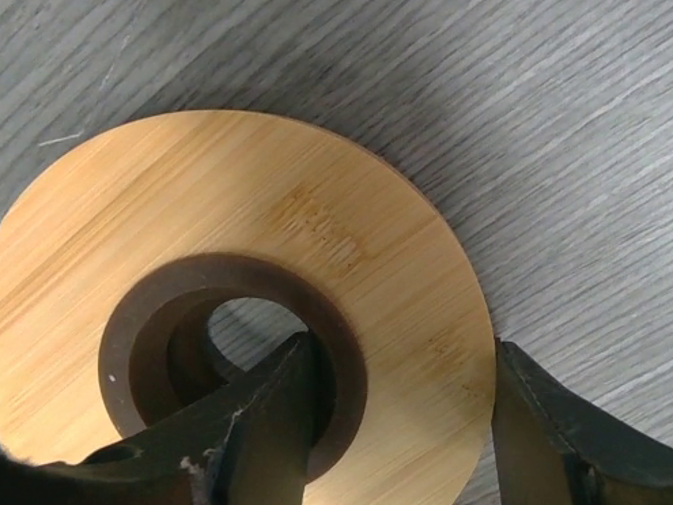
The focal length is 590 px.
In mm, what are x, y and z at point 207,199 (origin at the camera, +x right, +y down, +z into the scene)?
(-26, -11, 126)

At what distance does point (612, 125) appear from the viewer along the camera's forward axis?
0.128 meters

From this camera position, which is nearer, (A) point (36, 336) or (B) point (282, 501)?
(B) point (282, 501)

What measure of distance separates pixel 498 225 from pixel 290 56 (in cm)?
6.2

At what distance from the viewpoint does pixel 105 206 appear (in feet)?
0.428

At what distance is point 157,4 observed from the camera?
13.8 cm

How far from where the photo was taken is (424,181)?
0.141 meters

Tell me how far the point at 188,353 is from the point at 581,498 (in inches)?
4.47

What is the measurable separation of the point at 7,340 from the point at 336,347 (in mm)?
75

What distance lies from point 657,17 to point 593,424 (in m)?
0.089

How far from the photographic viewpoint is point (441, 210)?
0.142 m

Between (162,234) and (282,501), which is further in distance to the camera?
(162,234)

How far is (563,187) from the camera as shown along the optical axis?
0.135 meters

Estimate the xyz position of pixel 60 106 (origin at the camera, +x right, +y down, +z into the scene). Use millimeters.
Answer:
(-64, -34, 150)

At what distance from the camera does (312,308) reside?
0.129 metres

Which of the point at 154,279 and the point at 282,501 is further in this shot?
the point at 154,279

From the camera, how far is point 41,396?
14.5 centimetres

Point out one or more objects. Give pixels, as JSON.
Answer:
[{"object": "wooden ring", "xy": [230, 294]}]
